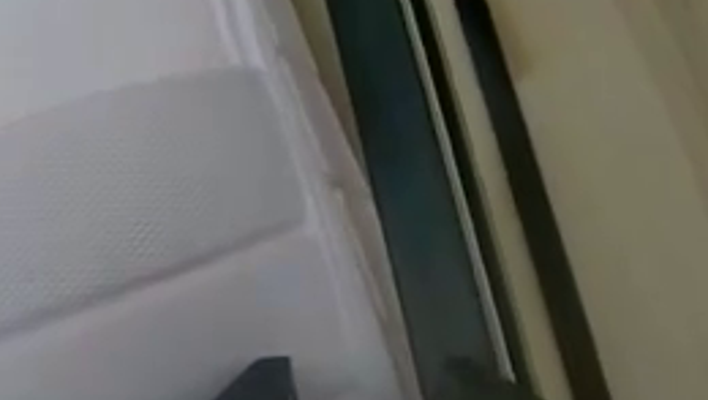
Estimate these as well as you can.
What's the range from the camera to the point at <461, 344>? 129 millimetres
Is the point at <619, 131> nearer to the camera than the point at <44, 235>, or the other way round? The point at <44, 235>
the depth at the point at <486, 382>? 96 millimetres
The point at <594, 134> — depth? 276 millimetres
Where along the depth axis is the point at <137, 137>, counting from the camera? 113 millimetres
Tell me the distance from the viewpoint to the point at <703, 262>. 262 millimetres
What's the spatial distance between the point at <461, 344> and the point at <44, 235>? 60 millimetres
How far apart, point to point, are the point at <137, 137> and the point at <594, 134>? 192 millimetres
